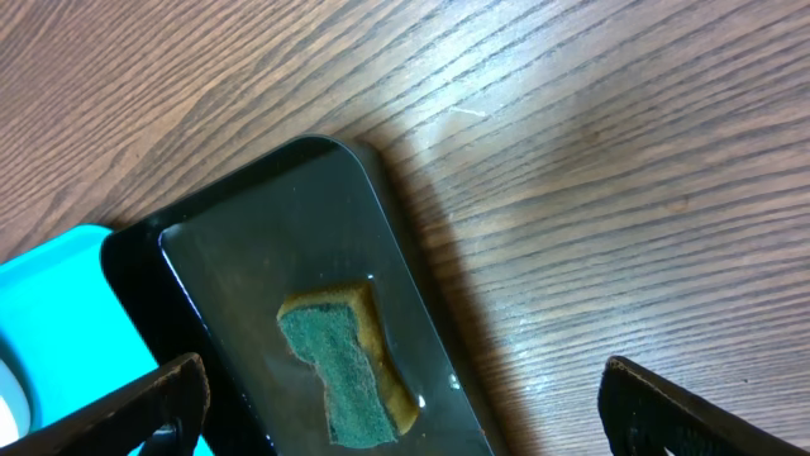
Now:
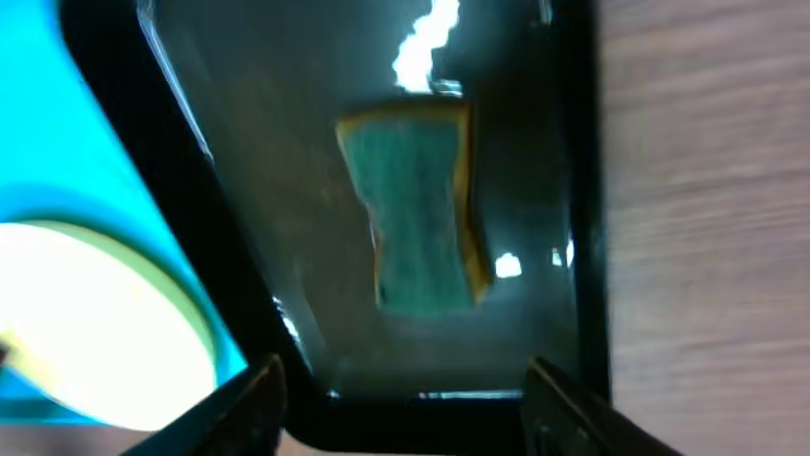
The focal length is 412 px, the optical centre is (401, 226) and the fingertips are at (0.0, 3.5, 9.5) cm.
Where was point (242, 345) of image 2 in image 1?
out of view
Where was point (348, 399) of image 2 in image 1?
out of view
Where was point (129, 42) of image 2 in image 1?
[152, 267]
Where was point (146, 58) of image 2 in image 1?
[164, 276]
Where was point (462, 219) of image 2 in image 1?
[376, 367]
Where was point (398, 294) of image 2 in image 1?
[342, 432]
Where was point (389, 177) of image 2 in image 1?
[313, 343]
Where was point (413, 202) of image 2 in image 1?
[332, 361]
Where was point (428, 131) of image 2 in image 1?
[331, 308]
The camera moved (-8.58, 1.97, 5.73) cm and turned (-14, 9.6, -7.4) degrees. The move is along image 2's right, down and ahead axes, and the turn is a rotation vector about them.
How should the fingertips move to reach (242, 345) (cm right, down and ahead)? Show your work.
Match in image 1: out of view, so can't triangulate
Estimated depth ~ 22.6 cm
Right of the camera = (x - centre x) * depth / focal length = (242 - 401) * 22.6 / 412 = -8.7 cm
Down from the camera = (y - centre y) * depth / focal length = (345 - 226) * 22.6 / 412 = 6.5 cm
Offset = (right, down, depth) - fingertips = (-8.7, 6.5, 22.6) - (0.0, 3.5, 9.5) = (-8.7, 3.0, 13.1) cm
Would closing now pinch that exact spot? no
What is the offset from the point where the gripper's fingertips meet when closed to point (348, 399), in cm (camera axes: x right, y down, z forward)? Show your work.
Match in image 1: out of view, so can't triangulate
Estimated depth ~ 27.6 cm
Right of the camera = (x - centre x) * depth / focal length = (348 - 401) * 27.6 / 412 = -3.6 cm
Down from the camera = (y - centre y) * depth / focal length = (399 - 226) * 27.6 / 412 = 11.6 cm
Offset = (right, down, depth) - fingertips = (-3.6, 11.6, 27.6) - (0.0, 3.5, 9.5) = (-3.6, 8.1, 18.1) cm
Would closing now pinch that exact spot? no
